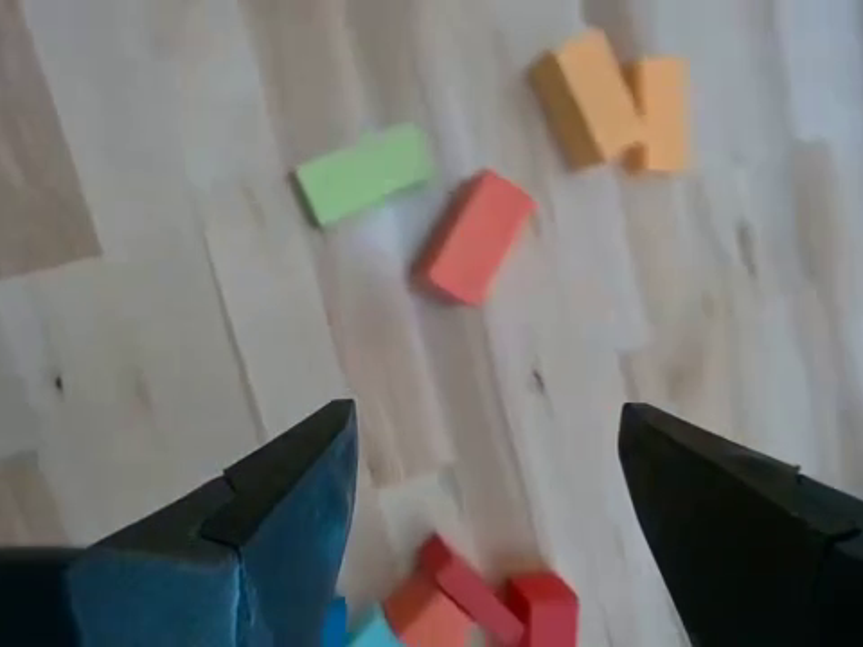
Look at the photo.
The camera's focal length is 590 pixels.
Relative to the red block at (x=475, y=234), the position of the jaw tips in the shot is lower.
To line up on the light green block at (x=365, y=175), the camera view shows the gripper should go up.
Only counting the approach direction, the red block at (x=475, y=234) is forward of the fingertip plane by 0.176 m.
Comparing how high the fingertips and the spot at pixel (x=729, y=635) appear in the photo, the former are higher.
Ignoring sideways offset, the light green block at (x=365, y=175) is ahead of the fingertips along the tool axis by 0.183 m.
